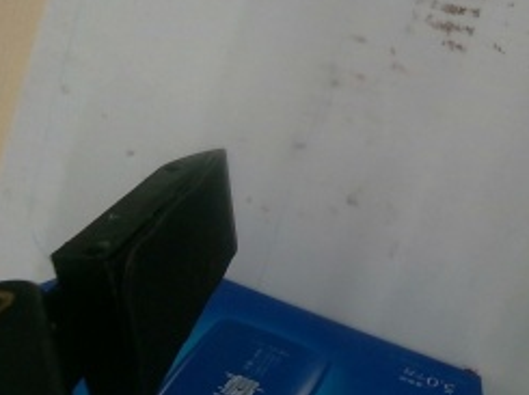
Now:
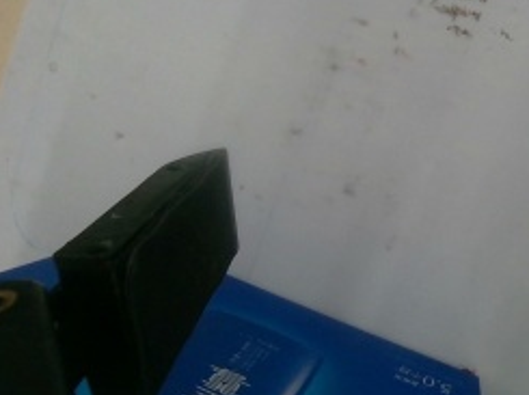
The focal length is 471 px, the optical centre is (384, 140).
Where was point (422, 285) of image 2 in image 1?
[424, 290]
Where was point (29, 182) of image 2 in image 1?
[45, 199]
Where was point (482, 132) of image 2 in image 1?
[478, 142]
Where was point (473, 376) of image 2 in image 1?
[475, 376]
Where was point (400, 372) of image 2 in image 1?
[405, 374]
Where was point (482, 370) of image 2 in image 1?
[484, 369]
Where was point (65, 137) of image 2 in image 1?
[79, 155]
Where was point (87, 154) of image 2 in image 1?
[100, 171]
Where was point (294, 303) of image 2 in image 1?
[302, 309]
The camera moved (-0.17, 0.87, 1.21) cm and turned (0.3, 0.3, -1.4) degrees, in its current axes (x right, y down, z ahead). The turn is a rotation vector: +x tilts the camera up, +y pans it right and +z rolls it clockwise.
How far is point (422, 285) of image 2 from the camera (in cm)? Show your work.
In image 1: (424, 290)
Lens distortion: small
Without the rotation = (424, 290) rotated by (-0.3, -0.3, 1.4) degrees = (418, 294)
Disparity in y = 294 − 285 = 9 px, too small to triangulate
Estimated depth ≈ 28.8 cm
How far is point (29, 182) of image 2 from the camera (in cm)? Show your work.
In image 1: (45, 199)
Lens distortion: small
Without the rotation = (45, 199) rotated by (-0.3, -0.3, 1.4) degrees = (40, 193)
Disparity in x = 40 − 29 = 11 px
Pixels from centre = 40 − 384 = -344 px
Depth = (focal length × move right − pixels from centre × move ahead) / disparity = (471 × (-0.17) − (-344) × 1.21) / 11 = (-80.07 − (-416.24)) / 11 = 336.17 / 11 = 30.6 cm
